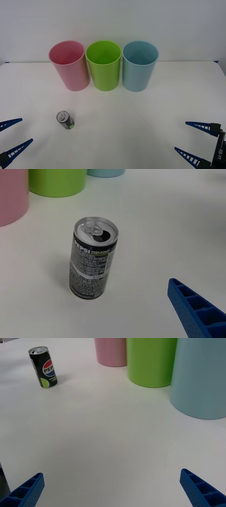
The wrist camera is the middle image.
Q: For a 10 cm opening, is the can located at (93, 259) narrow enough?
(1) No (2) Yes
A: 2
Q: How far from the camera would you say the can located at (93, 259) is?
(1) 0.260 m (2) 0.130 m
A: 1
